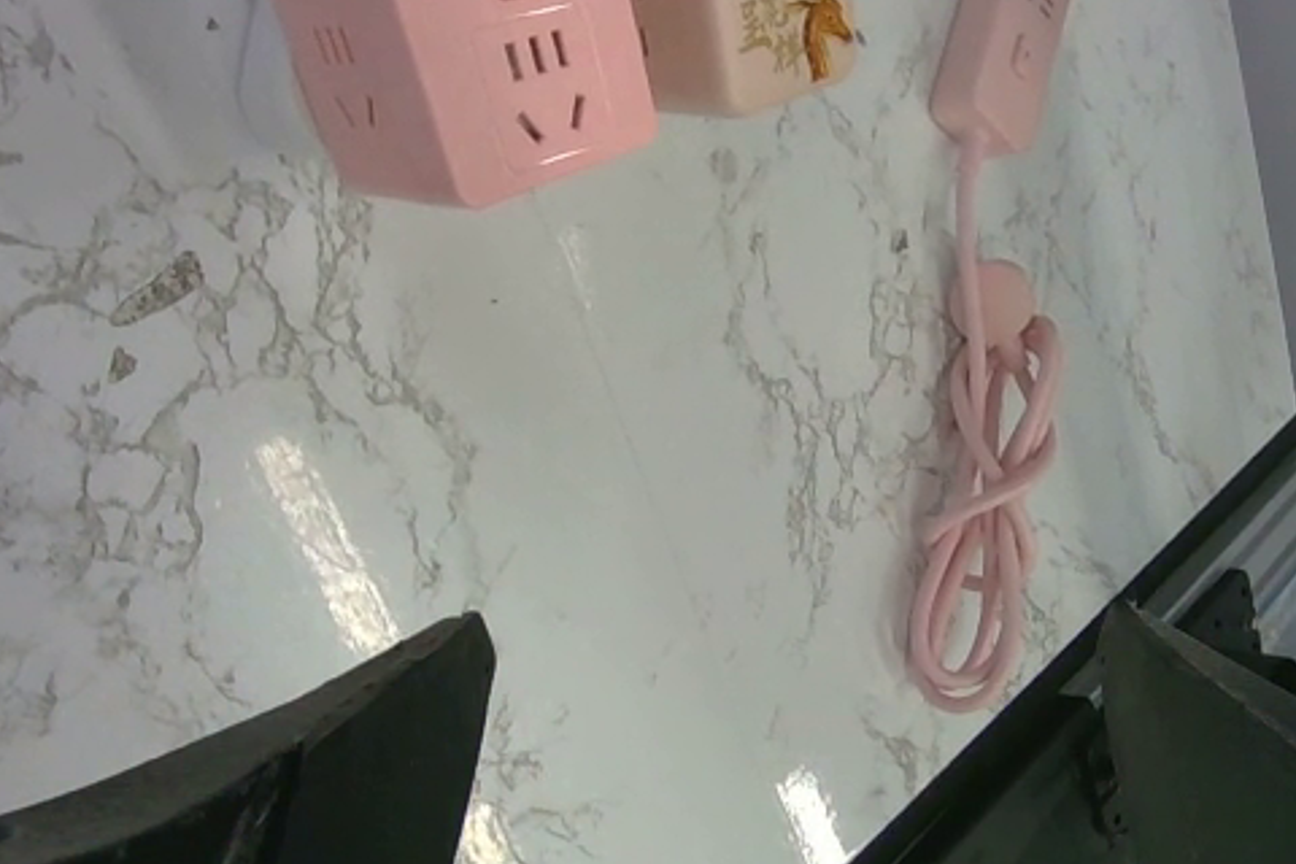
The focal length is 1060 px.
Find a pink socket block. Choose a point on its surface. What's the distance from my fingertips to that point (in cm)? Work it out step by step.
Where the fingertips would meet: at (792, 635), depth ≈ 14.9 cm
Pink socket block: at (468, 60), depth ≈ 22.3 cm
Forward = object depth − fingertip depth = 22.3 − 14.9 = 7.4 cm
Right of the fingertips ≈ -7.0 cm
Down from the fingertips ≈ -11.3 cm
Straight-line distance = √(forward² + right² + down²) = √(7.4² + (-7.0)² + (-11.3)²) = 15.2 cm
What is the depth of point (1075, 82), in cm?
54.1
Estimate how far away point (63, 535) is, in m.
0.255
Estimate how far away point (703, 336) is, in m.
0.385
